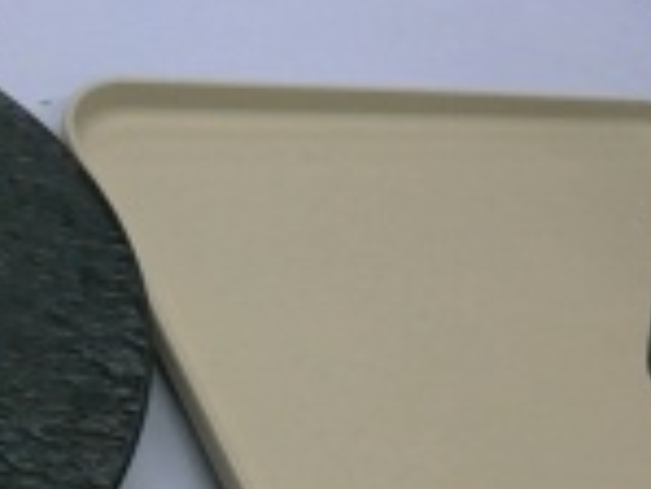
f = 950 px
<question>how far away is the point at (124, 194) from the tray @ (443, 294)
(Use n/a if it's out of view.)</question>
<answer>0.118 metres</answer>
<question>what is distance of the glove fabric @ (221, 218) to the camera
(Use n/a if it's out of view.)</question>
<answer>n/a</answer>
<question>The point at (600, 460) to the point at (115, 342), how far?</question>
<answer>0.169 metres</answer>
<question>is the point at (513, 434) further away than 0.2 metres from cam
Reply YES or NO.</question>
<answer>YES</answer>
